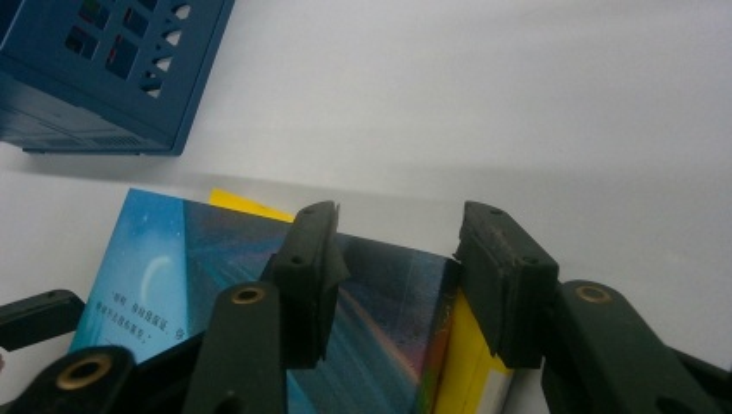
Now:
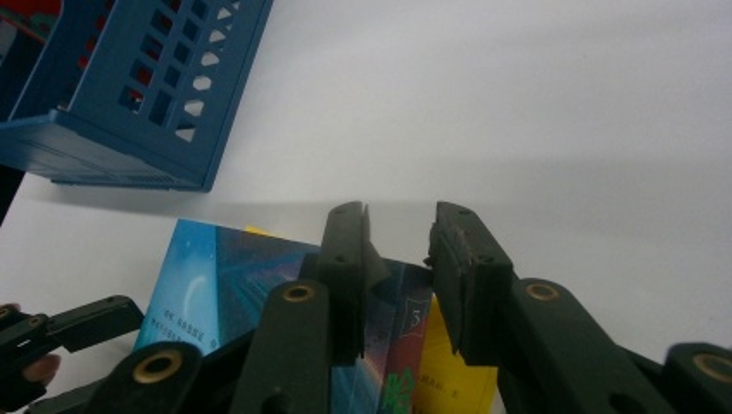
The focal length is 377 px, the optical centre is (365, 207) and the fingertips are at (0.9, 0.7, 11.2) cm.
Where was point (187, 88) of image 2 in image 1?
[151, 36]
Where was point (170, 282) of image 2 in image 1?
[121, 261]
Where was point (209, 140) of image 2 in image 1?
[180, 97]
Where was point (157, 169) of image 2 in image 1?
[118, 127]
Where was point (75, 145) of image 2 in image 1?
[20, 96]
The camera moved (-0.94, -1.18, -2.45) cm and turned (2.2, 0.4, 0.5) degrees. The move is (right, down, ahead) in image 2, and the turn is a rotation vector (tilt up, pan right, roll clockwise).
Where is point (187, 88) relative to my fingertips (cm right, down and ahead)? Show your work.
Match in image 1: (151, 36)
Lens distortion: small
Corrected for the turn = (151, 36) rotated by (-2.2, -0.4, -0.5) degrees = (150, 54)
Shift in x = 150 - 187 = -37 px
Pixels from centre = 150 - 365 = -215 px
Depth = (focal length * move right - pixels from centre * move ahead) / shift = (377 * (-0.94) - (-215) * (-2.45)) / (-37) = (-354.38 - 526.75) / (-37) = -881.13 / (-37) = 23.8 cm
Right of the camera ~ -11.4 cm
Down from the camera ~ -7.6 cm
Offset = (right, down, depth) - fingertips = (-11.4, -7.6, 23.8) - (0.9, 0.7, 11.2) = (-12.3, -8.3, 12.6) cm
If I closed now, would that point be between the fingertips? no
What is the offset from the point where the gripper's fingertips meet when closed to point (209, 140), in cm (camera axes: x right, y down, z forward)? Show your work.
Match in image 1: (180, 97)
Lens distortion: small
Corrected for the turn = (180, 97) rotated by (-2.2, -0.4, -0.5) degrees = (178, 114)
Shift in x = 178 - 209 = -31 px
Pixels from centre = 178 - 365 = -187 px
Depth = (focal length * move right - pixels from centre * move ahead) / shift = (377 * (-0.94) - (-187) * (-2.45)) / (-31) = (-354.38 - 458.15) / (-31) = -812.53 / (-31) = 26.2 cm
Right of the camera = (x - centre x) * depth / focal length = (209 - 365) * 26.2 / 377 = -10.8 cm
Down from the camera = (y - centre y) * depth / focal length = (140 - 207) * 26.2 / 377 = -4.7 cm
Offset = (right, down, depth) - fingertips = (-10.8, -4.7, 26.2) - (0.9, 0.7, 11.2) = (-11.7, -5.4, 15.0) cm
If I closed now, would that point be between the fingertips? no
